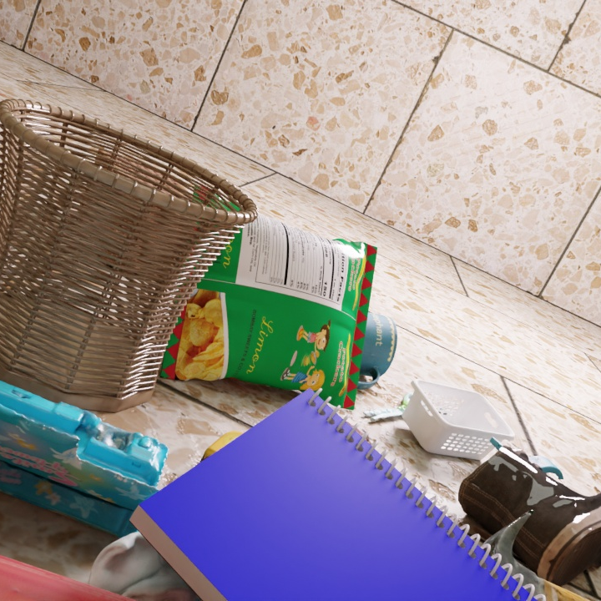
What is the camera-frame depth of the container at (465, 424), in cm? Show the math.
Edge pixels: (403, 412), (514, 436)
Actual size across the line of sight ≈ 13.5 cm
Size in the image = √((514 − 403)² + (436 − 412)²) = 114 px
Focal length ≈ 770 px
Depth = focal length × actual size / size in the image = 770 × 13.5 / 114 = 91.2 cm
